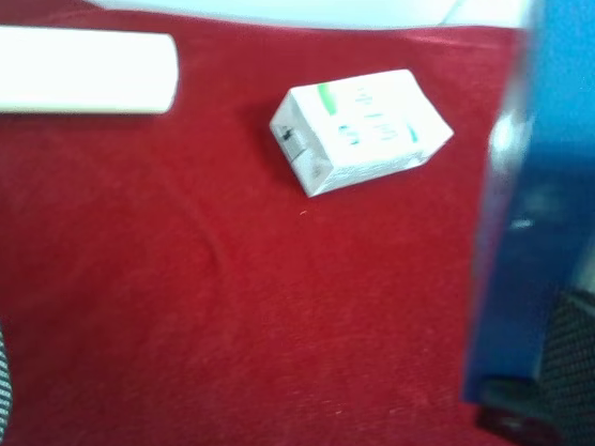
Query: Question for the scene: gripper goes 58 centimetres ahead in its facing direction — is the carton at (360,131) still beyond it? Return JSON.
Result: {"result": false}
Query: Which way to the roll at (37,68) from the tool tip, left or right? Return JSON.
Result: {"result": "left"}
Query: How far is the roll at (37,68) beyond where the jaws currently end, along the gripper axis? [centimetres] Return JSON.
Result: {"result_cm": 27.6}
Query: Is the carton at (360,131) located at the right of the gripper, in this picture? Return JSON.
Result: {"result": true}
